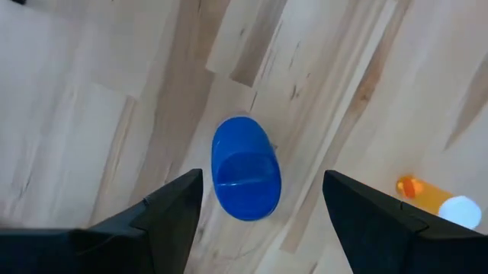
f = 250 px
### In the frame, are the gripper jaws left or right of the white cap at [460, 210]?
left

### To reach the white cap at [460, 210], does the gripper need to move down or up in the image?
down

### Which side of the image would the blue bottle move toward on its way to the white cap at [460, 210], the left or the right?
right

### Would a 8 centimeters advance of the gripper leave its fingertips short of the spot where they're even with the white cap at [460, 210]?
no

